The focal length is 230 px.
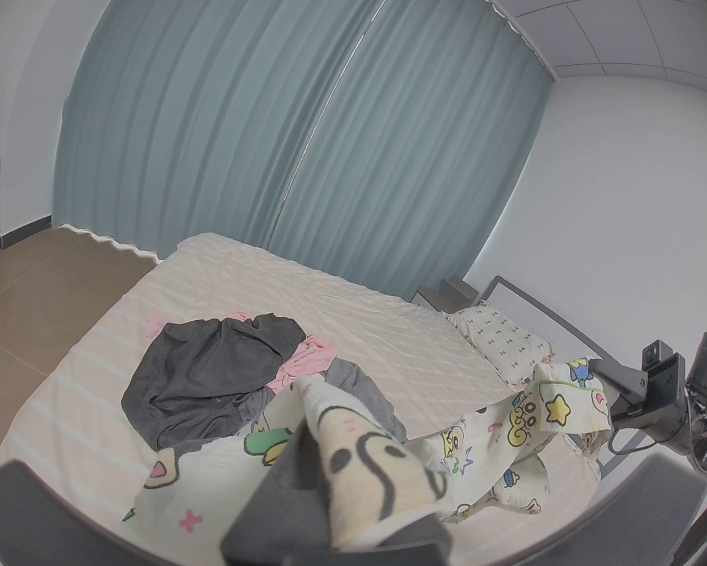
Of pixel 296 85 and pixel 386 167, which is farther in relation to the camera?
pixel 386 167

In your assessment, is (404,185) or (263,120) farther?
(404,185)

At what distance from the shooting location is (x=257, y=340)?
44.1cm

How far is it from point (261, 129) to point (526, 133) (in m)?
2.09

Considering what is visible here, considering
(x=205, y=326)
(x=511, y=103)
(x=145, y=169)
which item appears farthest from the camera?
(x=511, y=103)

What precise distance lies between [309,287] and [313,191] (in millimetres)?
659

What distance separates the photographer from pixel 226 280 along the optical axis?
0.76 meters

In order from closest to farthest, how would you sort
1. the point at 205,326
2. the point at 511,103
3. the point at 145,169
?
1. the point at 205,326
2. the point at 145,169
3. the point at 511,103

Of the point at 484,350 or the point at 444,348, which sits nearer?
the point at 444,348

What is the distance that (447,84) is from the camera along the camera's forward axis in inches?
47.44

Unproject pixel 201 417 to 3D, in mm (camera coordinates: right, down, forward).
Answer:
(-222, 205, 272)

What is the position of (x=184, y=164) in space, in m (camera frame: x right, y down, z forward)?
(-0.985, -0.700, 1.053)

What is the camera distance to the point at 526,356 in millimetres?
1140

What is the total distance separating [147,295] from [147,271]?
0.97 metres

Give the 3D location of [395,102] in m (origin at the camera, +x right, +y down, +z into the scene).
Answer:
(0.283, -1.120, 1.202)

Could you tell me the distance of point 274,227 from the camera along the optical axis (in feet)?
4.42

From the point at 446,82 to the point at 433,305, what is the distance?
5.365ft

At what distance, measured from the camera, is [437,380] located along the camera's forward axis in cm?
82.5

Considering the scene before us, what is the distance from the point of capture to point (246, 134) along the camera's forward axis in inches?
42.39

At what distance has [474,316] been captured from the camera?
1498mm

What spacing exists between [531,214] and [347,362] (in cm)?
183.5

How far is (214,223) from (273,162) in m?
0.53

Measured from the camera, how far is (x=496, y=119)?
1.39 meters
